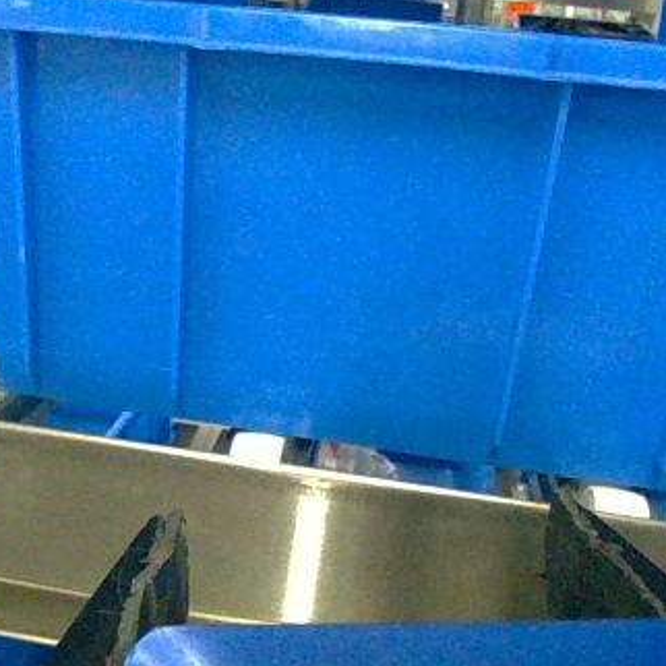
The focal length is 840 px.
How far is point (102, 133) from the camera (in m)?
0.313
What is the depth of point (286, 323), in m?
0.332
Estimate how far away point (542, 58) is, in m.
0.267
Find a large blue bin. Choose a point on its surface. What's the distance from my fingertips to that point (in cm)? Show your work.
Where the fingertips would meet: pixel (366, 548), depth ≈ 10.0 cm
Large blue bin: pixel (526, 274), depth ≈ 30.8 cm
Forward = object depth − fingertip depth = 30.8 − 10.0 = 20.8 cm
Right of the fingertips ≈ 7.7 cm
Down from the fingertips ≈ -5.4 cm
Distance = √(forward² + right² + down²) = √(20.8² + 7.7² + (-5.4)²) = 22.8 cm
